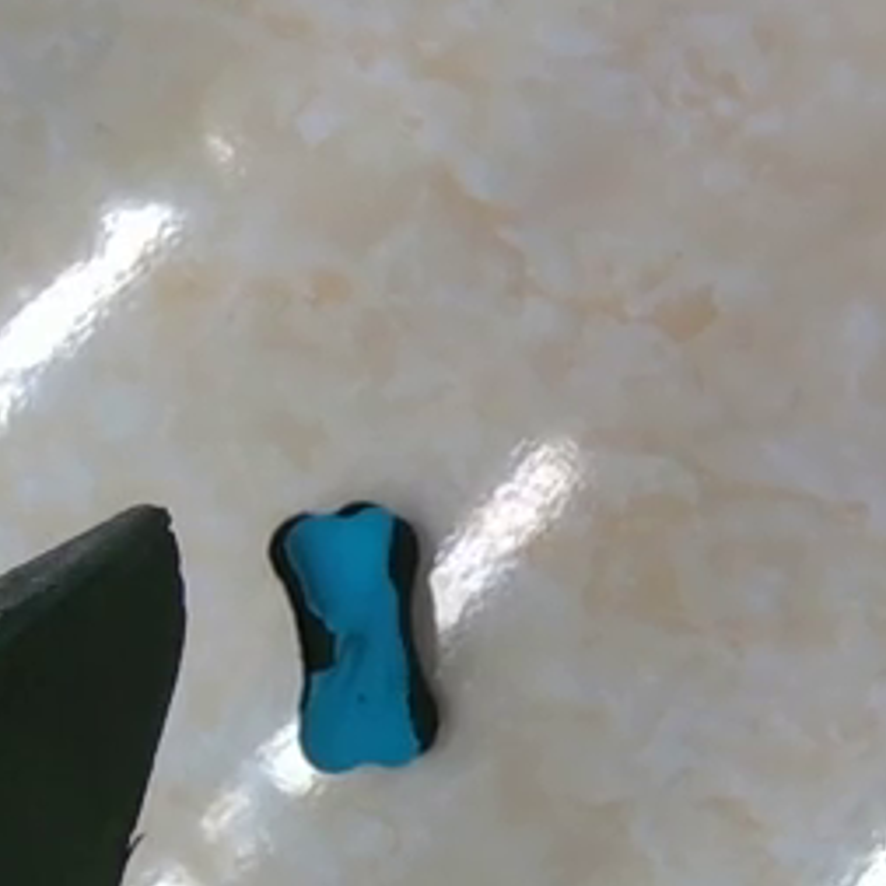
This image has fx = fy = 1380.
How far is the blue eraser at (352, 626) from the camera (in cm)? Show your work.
True size ≈ 7.1 cm
Edges: (339, 510), (369, 761)
Size in the image = √((369 − 339)² + (761 − 510)²) = 253 px
Distance from the camera = focal length × true size / size in the image = 1380 × 7.1 / 253 = 38.7 cm
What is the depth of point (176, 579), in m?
0.14
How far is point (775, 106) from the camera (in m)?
0.43
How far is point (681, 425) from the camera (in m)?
0.42
